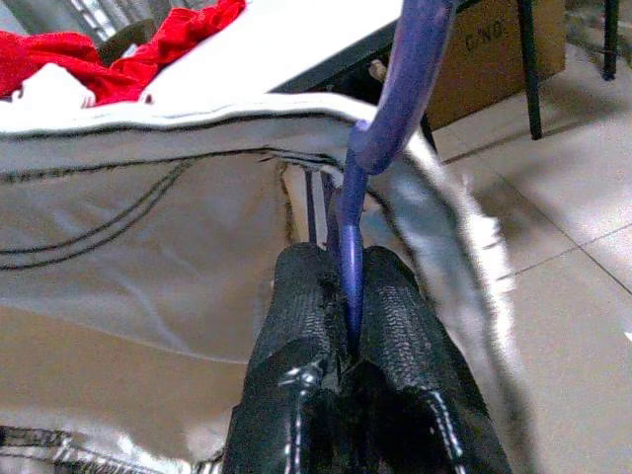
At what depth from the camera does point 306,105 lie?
0.272ft

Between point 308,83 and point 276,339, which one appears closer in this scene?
point 276,339

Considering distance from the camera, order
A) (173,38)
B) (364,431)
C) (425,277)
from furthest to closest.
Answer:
(173,38) → (425,277) → (364,431)

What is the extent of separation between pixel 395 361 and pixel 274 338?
1.9cm

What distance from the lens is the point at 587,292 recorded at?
84.9 centimetres

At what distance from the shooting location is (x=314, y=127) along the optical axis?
0.087 metres

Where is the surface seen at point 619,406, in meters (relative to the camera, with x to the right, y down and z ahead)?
(0.545, 0.322, 0.702)

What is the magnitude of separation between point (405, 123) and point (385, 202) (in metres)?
0.036

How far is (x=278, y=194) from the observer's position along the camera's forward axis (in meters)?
0.133

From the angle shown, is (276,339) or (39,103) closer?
(276,339)

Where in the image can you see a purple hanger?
(390, 110)

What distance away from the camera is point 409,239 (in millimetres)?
98

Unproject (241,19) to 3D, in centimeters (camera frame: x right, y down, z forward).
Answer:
(-14.4, -40.6, 77.1)

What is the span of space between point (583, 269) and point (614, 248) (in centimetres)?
8.6

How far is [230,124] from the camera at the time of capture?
87 mm

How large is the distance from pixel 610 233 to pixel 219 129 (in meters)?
1.068

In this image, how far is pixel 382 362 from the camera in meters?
0.060

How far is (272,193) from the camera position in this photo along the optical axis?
133 millimetres
